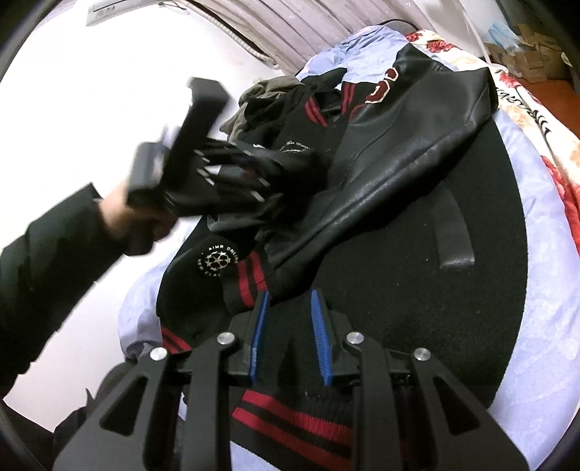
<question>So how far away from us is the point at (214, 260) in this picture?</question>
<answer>approx. 12.8 inches</answer>
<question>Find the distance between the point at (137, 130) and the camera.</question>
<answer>approx. 30.9 inches</answer>
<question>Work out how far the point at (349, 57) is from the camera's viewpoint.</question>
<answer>approx. 32.4 inches</answer>
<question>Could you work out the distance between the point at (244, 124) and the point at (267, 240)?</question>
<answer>approx. 27.0 inches</answer>
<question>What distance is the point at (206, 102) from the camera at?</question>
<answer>approx. 5.2 inches</answer>
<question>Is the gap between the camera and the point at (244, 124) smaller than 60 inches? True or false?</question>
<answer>true</answer>
